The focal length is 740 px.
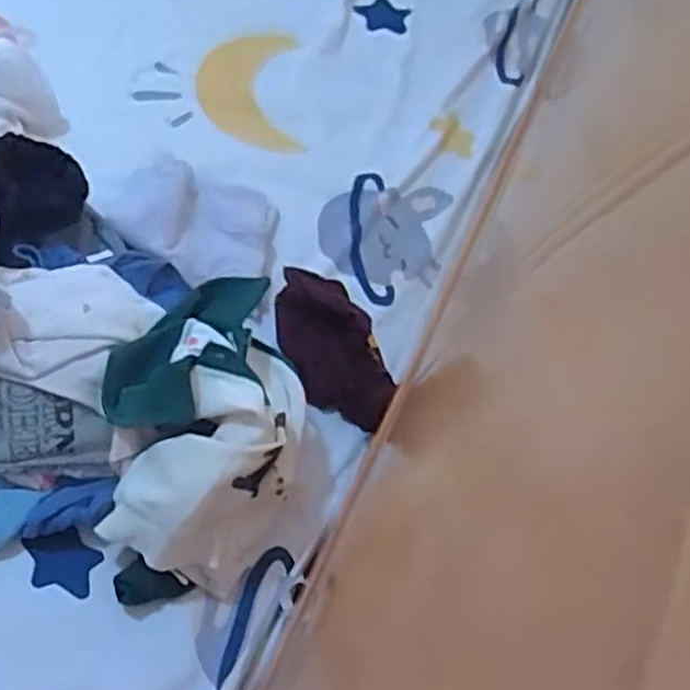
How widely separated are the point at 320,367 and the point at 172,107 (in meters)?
0.446

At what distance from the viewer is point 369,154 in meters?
0.997

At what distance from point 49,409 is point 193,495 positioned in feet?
0.563

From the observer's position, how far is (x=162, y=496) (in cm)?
60.2

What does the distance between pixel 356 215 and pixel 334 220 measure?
0.026 meters

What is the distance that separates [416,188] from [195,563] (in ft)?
1.832

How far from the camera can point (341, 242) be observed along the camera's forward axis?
0.912m

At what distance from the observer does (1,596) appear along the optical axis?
0.614 metres

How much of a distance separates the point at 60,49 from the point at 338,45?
0.383 m

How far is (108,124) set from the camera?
3.201ft

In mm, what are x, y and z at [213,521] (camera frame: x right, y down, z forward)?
(-117, 156, 628)

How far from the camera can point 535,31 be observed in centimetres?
118.3

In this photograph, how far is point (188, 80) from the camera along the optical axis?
102.9 centimetres

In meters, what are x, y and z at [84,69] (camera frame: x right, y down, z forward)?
(-0.355, -0.365, 1.004)

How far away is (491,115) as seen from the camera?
108.6cm

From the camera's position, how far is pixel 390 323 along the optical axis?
34.66 inches

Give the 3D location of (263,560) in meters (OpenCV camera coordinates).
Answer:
(-0.080, 0.208, 0.692)

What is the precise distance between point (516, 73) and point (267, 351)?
0.613 meters
